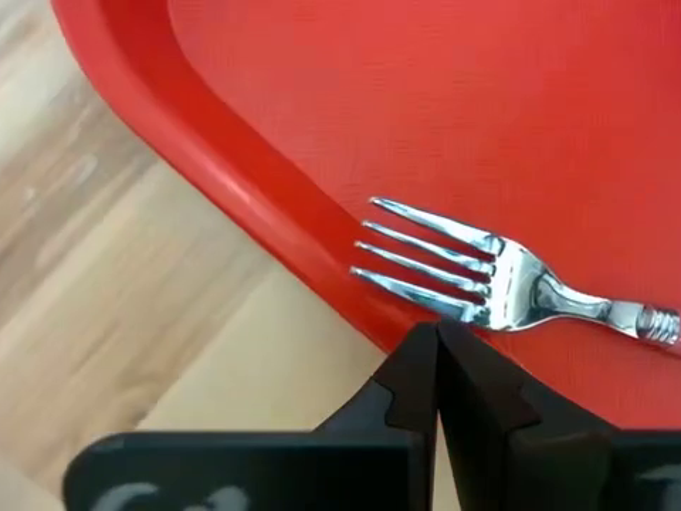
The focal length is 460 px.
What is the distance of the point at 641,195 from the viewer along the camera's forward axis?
136 mm

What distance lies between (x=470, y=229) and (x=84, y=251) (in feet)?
0.351

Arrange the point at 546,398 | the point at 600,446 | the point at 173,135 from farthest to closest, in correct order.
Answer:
the point at 173,135
the point at 546,398
the point at 600,446

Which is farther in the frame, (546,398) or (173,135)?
(173,135)

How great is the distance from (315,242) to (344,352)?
34mm

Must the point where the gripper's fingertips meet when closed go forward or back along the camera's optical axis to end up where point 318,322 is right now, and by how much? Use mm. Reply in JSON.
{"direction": "forward", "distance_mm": 25}

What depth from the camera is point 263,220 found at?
12.2 cm

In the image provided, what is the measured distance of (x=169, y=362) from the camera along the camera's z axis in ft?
0.433

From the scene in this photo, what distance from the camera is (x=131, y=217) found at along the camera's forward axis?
0.134m

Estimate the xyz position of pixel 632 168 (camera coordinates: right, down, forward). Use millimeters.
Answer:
(92, -28, 136)

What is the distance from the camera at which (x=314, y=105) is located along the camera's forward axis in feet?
0.445

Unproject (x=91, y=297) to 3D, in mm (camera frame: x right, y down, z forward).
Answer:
(-68, 12, 133)

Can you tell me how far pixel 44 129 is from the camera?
13.6cm

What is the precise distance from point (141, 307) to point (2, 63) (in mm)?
77

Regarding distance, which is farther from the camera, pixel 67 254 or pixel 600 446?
pixel 67 254

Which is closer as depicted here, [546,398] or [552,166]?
[546,398]

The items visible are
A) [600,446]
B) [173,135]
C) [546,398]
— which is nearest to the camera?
[600,446]

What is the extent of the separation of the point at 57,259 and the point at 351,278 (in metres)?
0.081

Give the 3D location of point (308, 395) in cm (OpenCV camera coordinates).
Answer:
(-0.9, 4.0, 13.2)

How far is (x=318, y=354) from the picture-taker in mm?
133

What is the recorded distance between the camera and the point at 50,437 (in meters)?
0.130

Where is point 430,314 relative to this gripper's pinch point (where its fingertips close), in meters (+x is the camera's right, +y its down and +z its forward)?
(0.003, -0.004, 0.018)

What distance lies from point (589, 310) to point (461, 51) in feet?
0.284

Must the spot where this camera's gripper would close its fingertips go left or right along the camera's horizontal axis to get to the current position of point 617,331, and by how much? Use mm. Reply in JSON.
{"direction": "right", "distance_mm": 64}

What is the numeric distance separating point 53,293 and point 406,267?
97 millimetres

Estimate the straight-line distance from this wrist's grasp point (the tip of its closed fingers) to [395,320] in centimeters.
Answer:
1.7

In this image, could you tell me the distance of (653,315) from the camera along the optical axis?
0.411 ft
